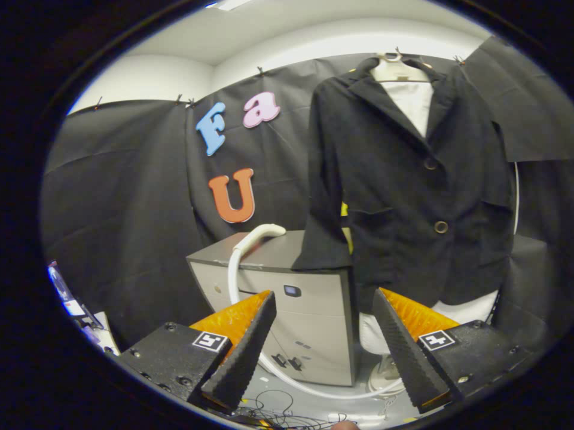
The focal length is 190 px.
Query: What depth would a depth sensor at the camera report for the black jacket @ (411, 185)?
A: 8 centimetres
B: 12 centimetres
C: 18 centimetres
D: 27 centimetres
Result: D: 27 centimetres
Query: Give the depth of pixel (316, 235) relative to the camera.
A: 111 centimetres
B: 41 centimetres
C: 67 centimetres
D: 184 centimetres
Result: B: 41 centimetres
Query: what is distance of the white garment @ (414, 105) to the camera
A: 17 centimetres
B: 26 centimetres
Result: B: 26 centimetres
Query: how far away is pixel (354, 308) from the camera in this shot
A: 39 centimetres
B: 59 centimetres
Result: A: 39 centimetres
